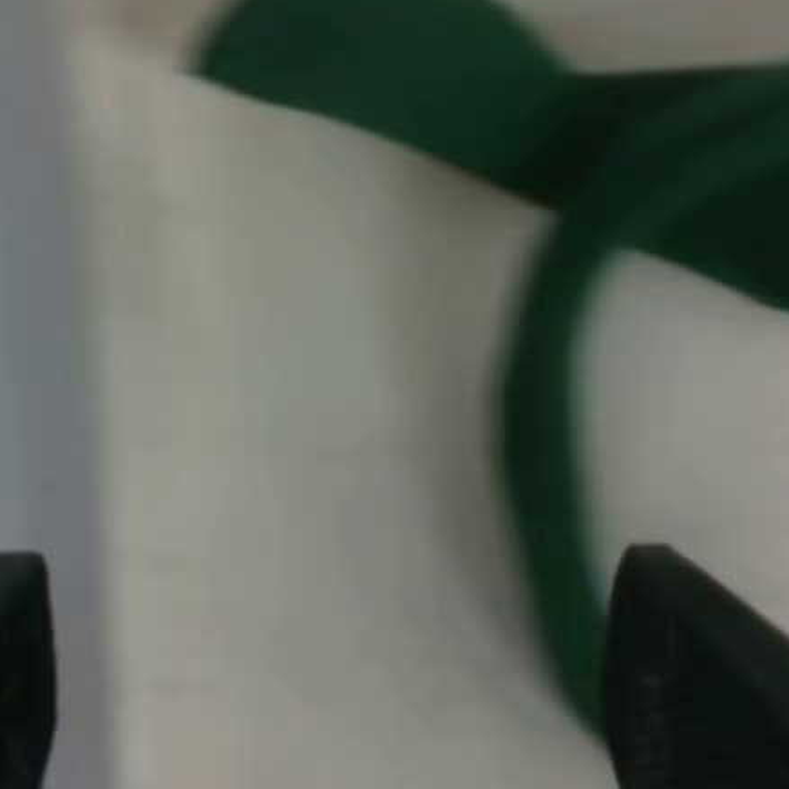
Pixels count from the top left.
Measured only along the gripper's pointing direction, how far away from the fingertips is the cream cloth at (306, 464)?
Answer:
11.3 cm
